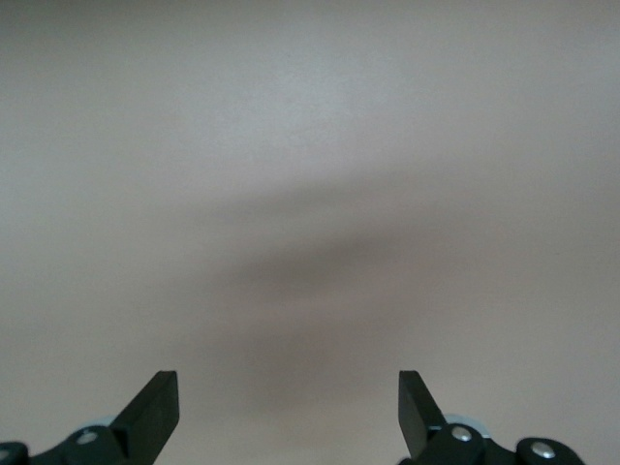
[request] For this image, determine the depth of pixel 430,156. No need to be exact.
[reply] 49 centimetres
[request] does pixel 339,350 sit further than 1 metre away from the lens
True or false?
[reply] false
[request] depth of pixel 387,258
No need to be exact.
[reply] 52 centimetres
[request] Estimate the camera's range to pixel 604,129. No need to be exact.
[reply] 48 centimetres
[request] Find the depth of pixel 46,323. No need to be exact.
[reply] 53 centimetres
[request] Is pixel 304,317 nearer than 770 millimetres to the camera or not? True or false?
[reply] true
